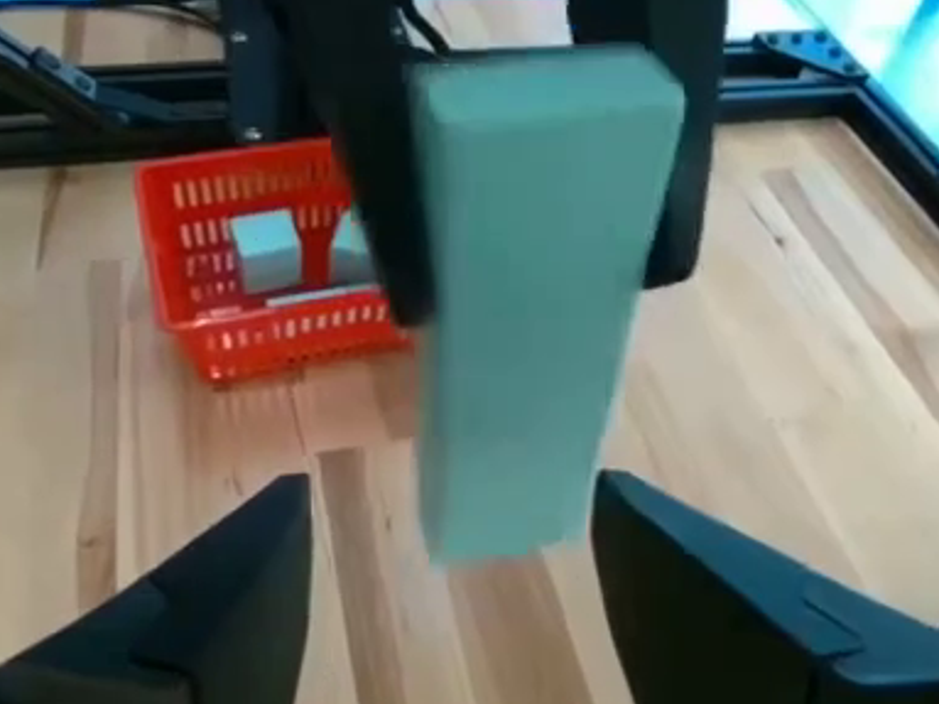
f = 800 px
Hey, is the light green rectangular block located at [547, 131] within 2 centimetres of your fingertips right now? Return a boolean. False
